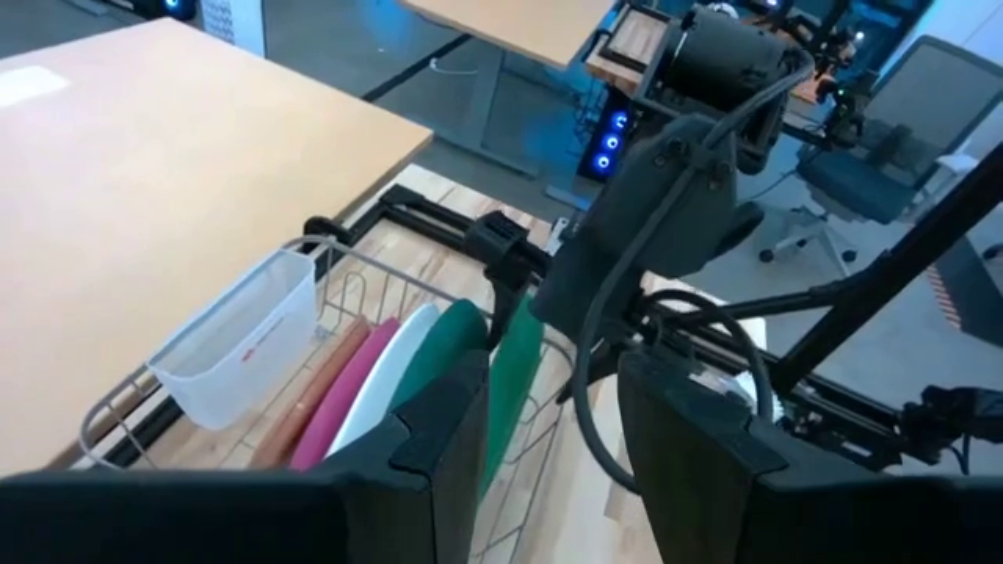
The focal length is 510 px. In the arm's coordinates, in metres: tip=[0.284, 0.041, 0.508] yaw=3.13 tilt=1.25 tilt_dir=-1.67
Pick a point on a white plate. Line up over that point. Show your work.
White plate: pixel (400, 368)
Where the gripper would land: below the image
Gap right in the image ≈ -0.037 m
Gap up in the image ≈ 0.219 m
Image right, in the arm's axes = (cos(yaw), sin(yaw)) = (cos(3.13), sin(3.13)) = (-1.000, 0.012)
Image up, in the arm's axes = (-sin(yaw), cos(yaw)) = (-0.012, -1.000)
Move = gap right * image right + gap up * image up = -0.037 * (-1.000, 0.012) + 0.219 * (-0.012, -1.000) = (0.034, -0.219) m
Target = tip + move = (0.284, 0.041) + (0.034, -0.219) = (0.318, -0.178) m
Length of the move = sqrt(0.034^2 + (-0.219)^2) = 0.222 m
Lined up already (within 0.02 m)? 0.222 >= 0.02, so no
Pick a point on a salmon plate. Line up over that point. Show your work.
Salmon plate: pixel (306, 414)
Where the gripper would land: below the image
Gap right in the image ≈ -0.115 m
Gap up in the image ≈ 0.220 m
Image right, in the arm's axes = (cos(yaw), sin(yaw)) = (cos(3.13), sin(3.13)) = (-1.000, 0.012)
Image up, in the arm's axes = (-sin(yaw), cos(yaw)) = (-0.012, -1.000)
Move = gap right * image right + gap up * image up = -0.115 * (-1.000, 0.012) + 0.220 * (-0.012, -1.000) = (0.112, -0.221) m
Target = tip + move = (0.284, 0.041) + (0.112, -0.221) = (0.396, -0.180) m
Length of the move = sqrt(0.112^2 + (-0.221)^2) = 0.248 m
Lined up already (within 0.02 m)? 0.248 >= 0.02, so no
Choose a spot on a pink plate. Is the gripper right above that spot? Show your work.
Pink plate: pixel (353, 384)
Where the gripper would land: below the image
Gap right in the image ≈ -0.076 m
Gap up in the image ≈ 0.225 m
Image right, in the arm's axes = (cos(yaw), sin(yaw)) = (cos(3.13), sin(3.13)) = (-1.000, 0.012)
Image up, in the arm's axes = (-sin(yaw), cos(yaw)) = (-0.012, -1.000)
Move = gap right * image right + gap up * image up = -0.076 * (-1.000, 0.012) + 0.225 * (-0.012, -1.000) = (0.073, -0.226) m
Target = tip + move = (0.284, 0.041) + (0.073, -0.226) = (0.357, -0.185) m
Length of the move = sqrt(0.073^2 + (-0.226)^2) = 0.237 m
Lined up (within 0.02 m)? 0.237 >= 0.02, so no
